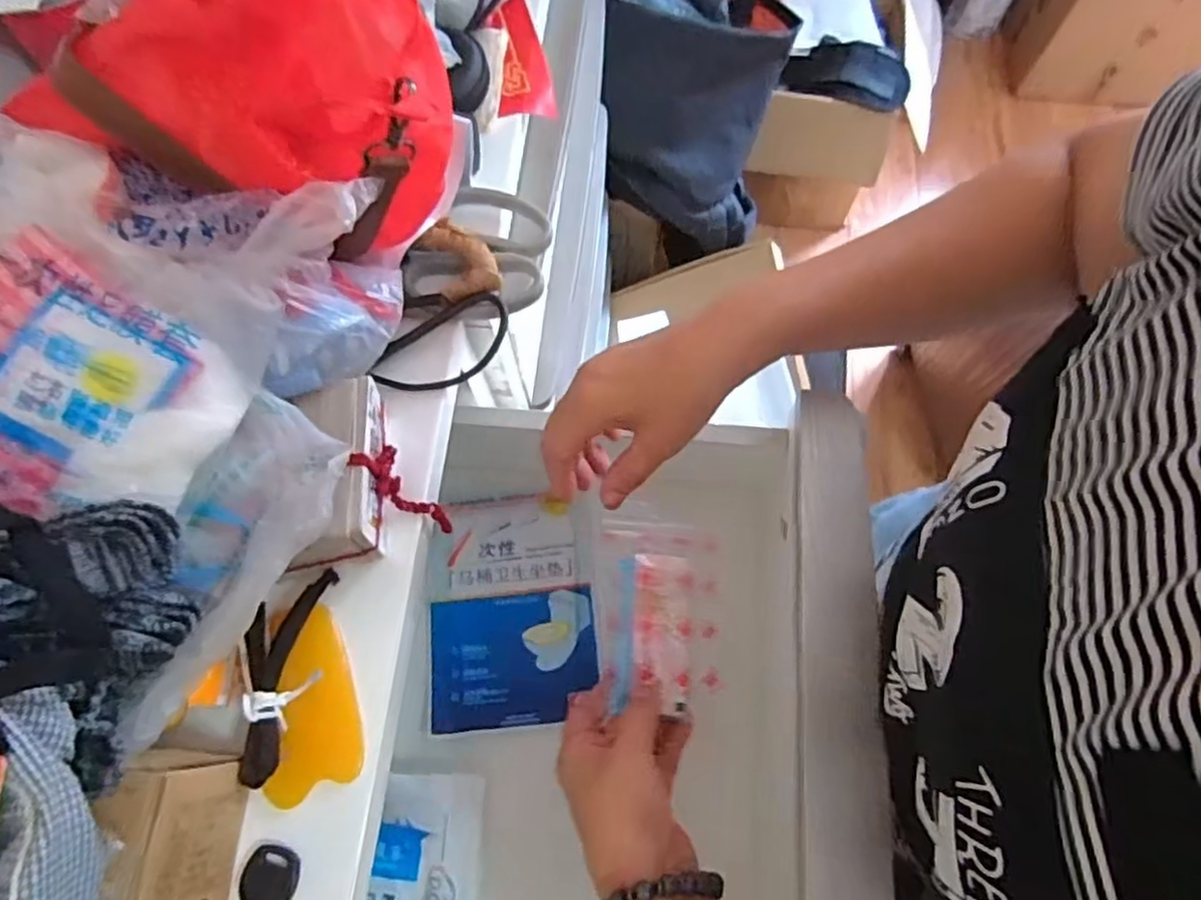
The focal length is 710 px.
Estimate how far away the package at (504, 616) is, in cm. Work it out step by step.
Endpoints: (513, 497), (513, 728)
Actual size ≈ 17.5 cm
Size in pixels = 728 - 497 = 231 px
Distance = focal length * actual size / size in pixels = 710 * 17.5 / 231 = 53.8 cm
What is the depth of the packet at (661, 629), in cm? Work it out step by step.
Endpoints: (666, 523), (665, 716)
Actual size ≈ 12.5 cm
Size in pixels = sqrt((666 - 665)^2 + (716 - 523)^2) = 193 px
Distance = focal length * actual size / size in pixels = 710 * 12.5 / 193 = 46.0 cm
